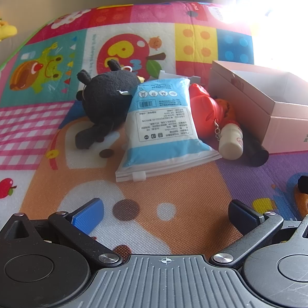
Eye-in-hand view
sensor-to-black cylinder located at (258, 152) distance (cm): 18.3
lens-to-black plush toy located at (105, 95) distance (cm): 22.3
range to the red toy located at (204, 108) (cm): 20.9
the colourful play mat located at (191, 191) depth (cm): 16.8
deeper object, the spot at pixel (177, 264) vs the spot at pixel (294, 159): spot at pixel (294, 159)
Euclidean distance the small cream bottle located at (231, 142) to the colourful play mat located at (191, 191) (cm): 6.6
the black plush toy located at (105, 95)–the red toy located at (204, 108) distance (cm): 11.8
